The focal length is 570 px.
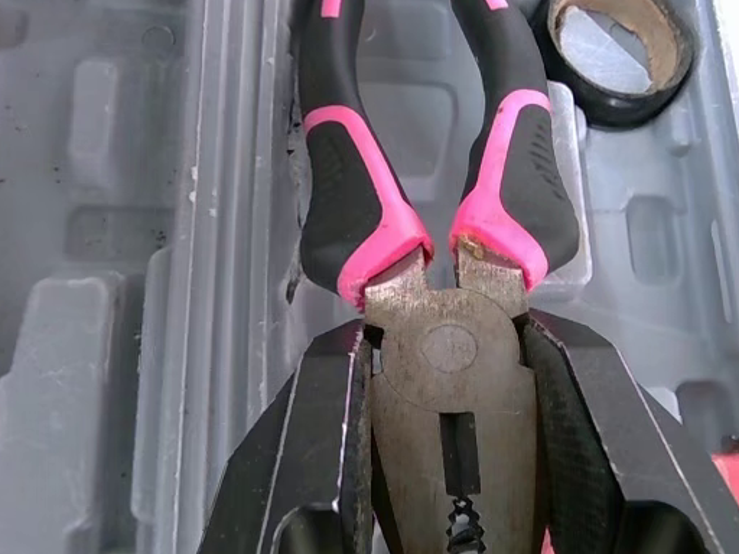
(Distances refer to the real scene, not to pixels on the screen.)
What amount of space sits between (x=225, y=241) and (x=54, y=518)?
0.211 ft

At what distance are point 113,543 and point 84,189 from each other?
79 mm

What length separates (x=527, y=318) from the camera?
0.088 metres

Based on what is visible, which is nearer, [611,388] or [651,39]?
[611,388]

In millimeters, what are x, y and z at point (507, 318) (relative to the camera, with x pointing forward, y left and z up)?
(86, -22, -6)

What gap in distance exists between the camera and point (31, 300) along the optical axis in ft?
0.387

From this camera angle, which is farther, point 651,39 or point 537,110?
point 651,39

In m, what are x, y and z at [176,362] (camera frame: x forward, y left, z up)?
(0.112, 0.038, -0.017)

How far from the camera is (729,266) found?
5.22 inches

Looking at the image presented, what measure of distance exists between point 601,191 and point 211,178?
3.74 inches

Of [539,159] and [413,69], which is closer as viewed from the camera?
[539,159]

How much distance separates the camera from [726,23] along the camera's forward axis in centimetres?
15.4

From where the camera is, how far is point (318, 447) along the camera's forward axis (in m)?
0.063

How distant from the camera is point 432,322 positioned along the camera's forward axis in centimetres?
8.6

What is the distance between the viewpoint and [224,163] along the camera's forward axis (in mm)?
124

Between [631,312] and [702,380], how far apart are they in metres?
0.023

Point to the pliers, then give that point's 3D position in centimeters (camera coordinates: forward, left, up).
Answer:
[351,172], at (10.0, 0.3, 1.8)

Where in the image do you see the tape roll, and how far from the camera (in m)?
(619,106), 0.140 m

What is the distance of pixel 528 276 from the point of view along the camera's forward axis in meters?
0.092
